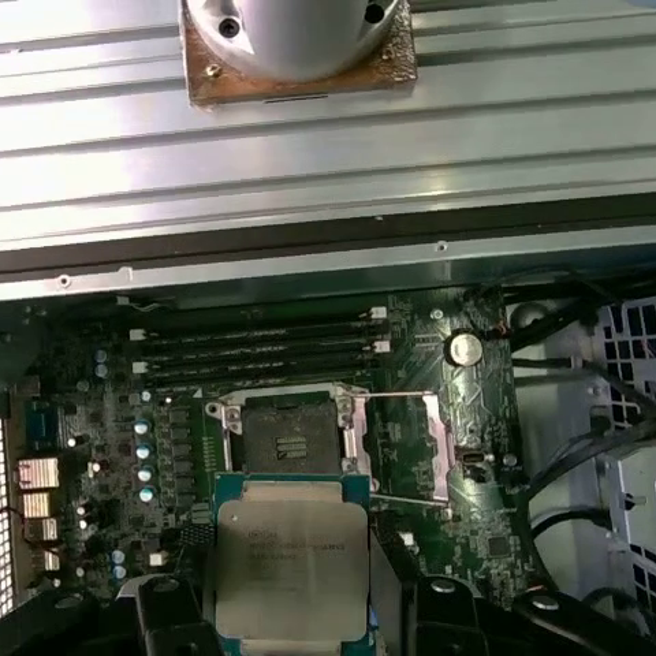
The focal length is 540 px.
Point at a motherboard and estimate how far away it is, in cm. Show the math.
Location: (155, 397)
Edge pixels: (23, 457), (519, 445)
Apparent span = √((519 - 23)² + (457 - 445)²) = 496 px
Real span ≈ 30.1 cm
Distance from the camera = focal length · real span / apparent span = 540 · 30.1 / 496 = 32.8 cm
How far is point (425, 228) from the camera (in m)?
0.195
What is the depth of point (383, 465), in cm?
33.7
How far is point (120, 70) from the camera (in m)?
0.381
